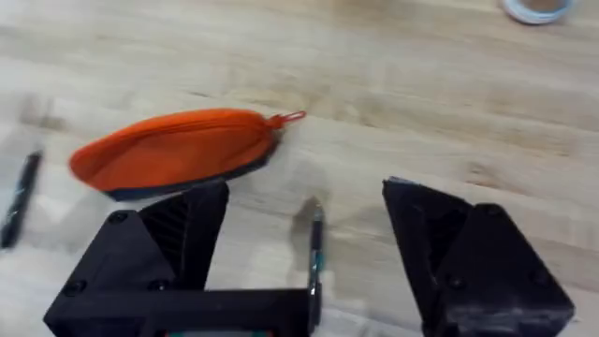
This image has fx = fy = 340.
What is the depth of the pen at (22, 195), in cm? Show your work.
Physical span ≈ 13.6 cm
Edge pixels: (3, 248), (39, 150)
Span in the image = √((39 - 3)² + (248 - 150)²) = 104 px
Distance = focal length × physical span / span in the image = 340 × 13.6 / 104 = 44.5 cm
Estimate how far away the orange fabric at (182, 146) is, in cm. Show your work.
Physical span ≈ 22.3 cm
Edge pixels: (71, 168), (273, 130)
Span in the image = √((273 - 71)² + (168 - 130)²) = 206 px
Distance = focal length × physical span / span in the image = 340 × 22.3 / 206 = 36.8 cm
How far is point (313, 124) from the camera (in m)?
0.441
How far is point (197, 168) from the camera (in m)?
0.394
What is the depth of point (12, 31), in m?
0.508
